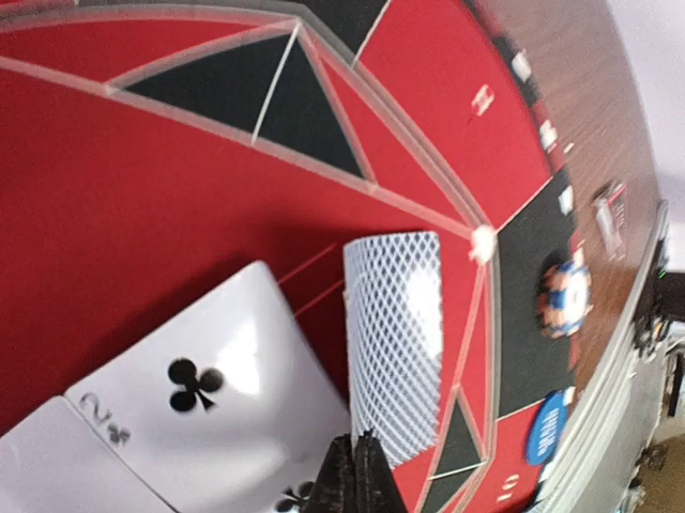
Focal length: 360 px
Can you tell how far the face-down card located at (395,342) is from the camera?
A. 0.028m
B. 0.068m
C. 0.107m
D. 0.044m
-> C.
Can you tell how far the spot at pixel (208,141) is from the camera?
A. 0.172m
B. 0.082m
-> B.
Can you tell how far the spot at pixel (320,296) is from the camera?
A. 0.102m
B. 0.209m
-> A.
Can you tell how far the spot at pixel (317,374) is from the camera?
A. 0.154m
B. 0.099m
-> B.
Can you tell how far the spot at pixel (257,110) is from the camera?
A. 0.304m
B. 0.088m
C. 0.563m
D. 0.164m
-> B.
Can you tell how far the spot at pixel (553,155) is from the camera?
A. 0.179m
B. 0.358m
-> A.
